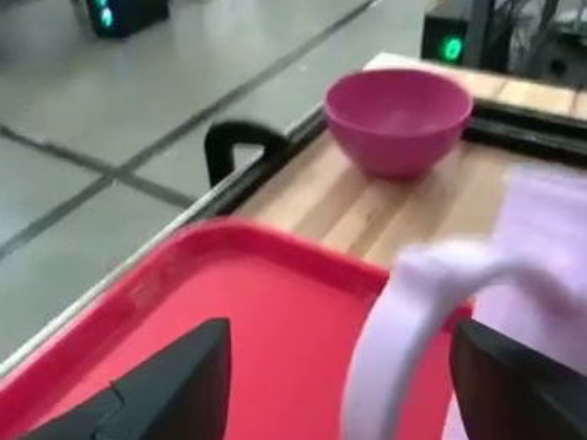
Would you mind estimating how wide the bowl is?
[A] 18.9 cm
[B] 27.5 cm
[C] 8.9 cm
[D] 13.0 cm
D
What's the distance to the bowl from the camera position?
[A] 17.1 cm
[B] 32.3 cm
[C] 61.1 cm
C
